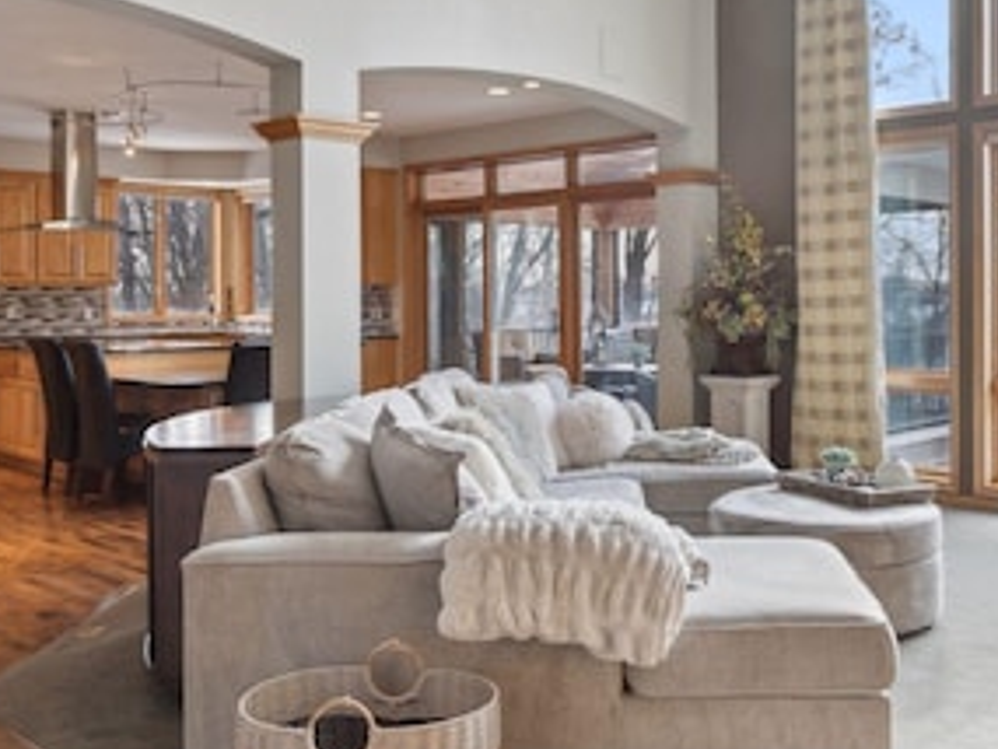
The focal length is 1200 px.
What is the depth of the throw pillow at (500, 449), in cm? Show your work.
Opposite edges: (451, 412), (544, 492)
Real size ≈ 40.5 cm
Size in the image = √((544 - 451)² + (492 - 412)²) = 123 px
Depth = focal length × real size / size in the image = 1200 × 40.5 / 123 = 395.1 cm
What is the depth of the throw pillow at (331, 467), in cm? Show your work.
Opposite edges: (262, 474), (373, 474)
Real size ≈ 27.8 cm
Size in the image = 373 - 262 = 111 px
Depth = focal length × real size / size in the image = 1200 × 27.8 / 111 = 300.5 cm
